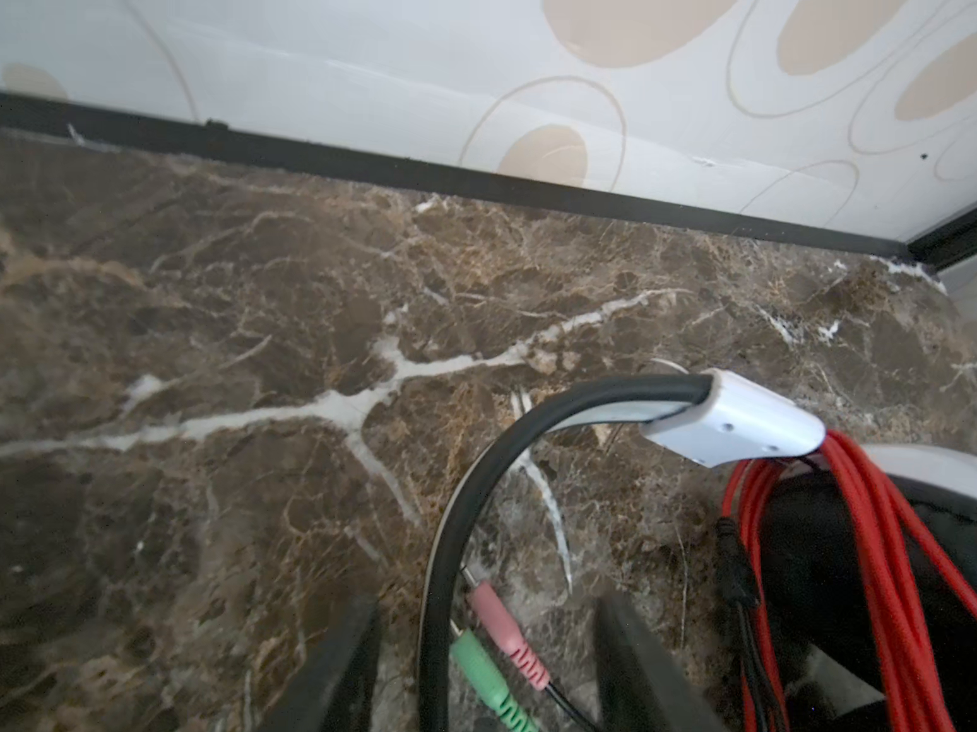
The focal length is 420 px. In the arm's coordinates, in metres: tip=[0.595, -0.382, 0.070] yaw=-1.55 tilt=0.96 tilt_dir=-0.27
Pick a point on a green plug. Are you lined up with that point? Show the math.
Green plug: pixel (474, 663)
Going straight down, the gripper lands at: (425, 613)
Gap right in the image ≈ 0.015 m
Gap up in the image ≈ -0.012 m
Image right, in the arm's axes = (cos(yaw), sin(yaw)) = (cos(-1.55), sin(-1.55)) = (0.021, -1.000)
Image up, in the arm's axes = (-sin(yaw), cos(yaw)) = (1.000, 0.021)
Move = gap right × image right + gap up × image up = 0.015 × (0.021, -1.000) + (-0.012) × (1.000, 0.021) = (-0.012, -0.015) m
Goal = tip + move = (0.595, -0.382) + (-0.012, -0.015) = (0.583, -0.397) m
Length of the move = √((-0.012)² + (-0.015)²) = 0.019 m
Lined up (within 0.02 m)? 0.019 < 0.02, so yes
